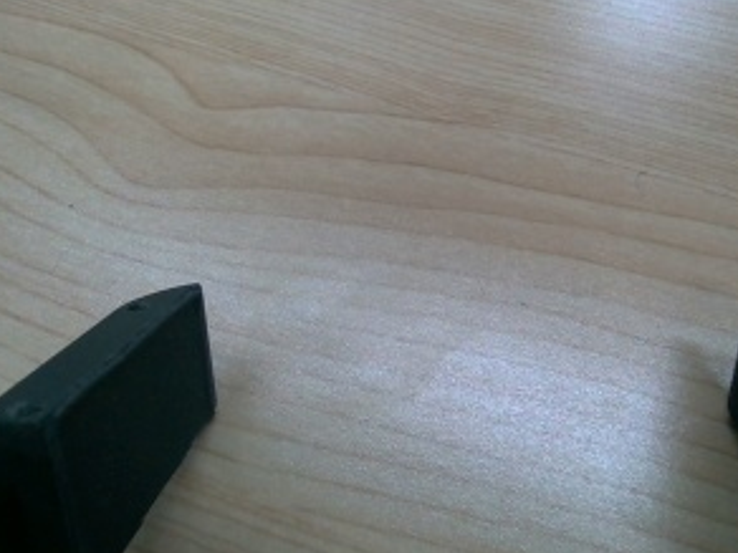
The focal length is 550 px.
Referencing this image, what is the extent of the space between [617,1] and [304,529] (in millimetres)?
148

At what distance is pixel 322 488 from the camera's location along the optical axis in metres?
0.09

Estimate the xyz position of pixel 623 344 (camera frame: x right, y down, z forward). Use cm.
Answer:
(4.8, 1.3, 10.0)

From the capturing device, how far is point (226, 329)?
0.357 ft

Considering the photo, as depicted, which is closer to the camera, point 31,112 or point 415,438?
point 415,438

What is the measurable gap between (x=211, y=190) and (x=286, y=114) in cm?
2.6

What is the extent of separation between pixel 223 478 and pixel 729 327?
0.320 ft

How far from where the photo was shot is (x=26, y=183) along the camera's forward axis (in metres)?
0.13

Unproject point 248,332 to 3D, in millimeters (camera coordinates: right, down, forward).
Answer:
(-23, 11, 108)

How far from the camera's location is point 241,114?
0.13m

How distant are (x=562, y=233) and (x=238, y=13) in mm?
103

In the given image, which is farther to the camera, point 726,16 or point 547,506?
point 726,16

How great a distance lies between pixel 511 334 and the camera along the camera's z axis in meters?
0.10

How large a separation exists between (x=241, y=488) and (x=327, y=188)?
0.06 meters

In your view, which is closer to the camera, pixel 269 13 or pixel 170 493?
pixel 170 493

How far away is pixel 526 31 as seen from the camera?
5.43 inches

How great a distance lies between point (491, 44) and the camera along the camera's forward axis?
13.7 centimetres

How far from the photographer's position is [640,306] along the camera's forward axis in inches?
4.06

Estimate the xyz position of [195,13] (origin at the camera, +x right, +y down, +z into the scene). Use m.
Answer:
(-0.046, -0.070, 0.150)

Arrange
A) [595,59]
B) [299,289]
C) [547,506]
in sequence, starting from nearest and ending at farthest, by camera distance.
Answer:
[547,506] < [299,289] < [595,59]

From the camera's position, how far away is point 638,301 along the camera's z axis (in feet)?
0.34

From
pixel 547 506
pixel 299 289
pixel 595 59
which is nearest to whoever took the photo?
pixel 547 506

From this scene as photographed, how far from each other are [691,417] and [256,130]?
10.9 centimetres
